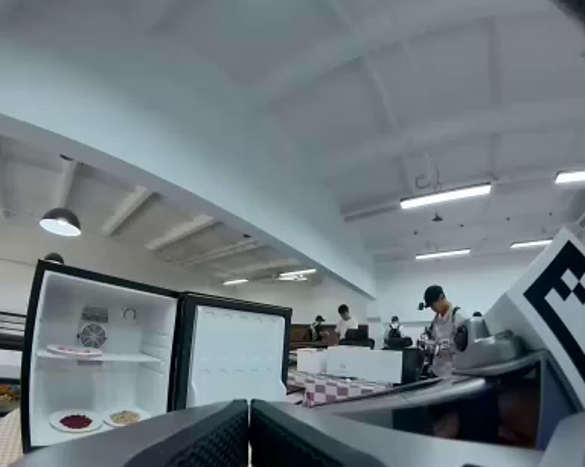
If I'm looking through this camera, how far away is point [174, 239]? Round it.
Approximately 4.39 metres.
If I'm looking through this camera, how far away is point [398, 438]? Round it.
Approximately 0.06 metres.
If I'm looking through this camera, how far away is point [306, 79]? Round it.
Approximately 2.44 metres.
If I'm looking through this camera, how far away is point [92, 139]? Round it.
Approximately 1.14 metres.
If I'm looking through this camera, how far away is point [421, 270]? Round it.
Approximately 5.49 metres.
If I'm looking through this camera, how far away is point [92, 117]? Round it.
Approximately 1.16 metres.
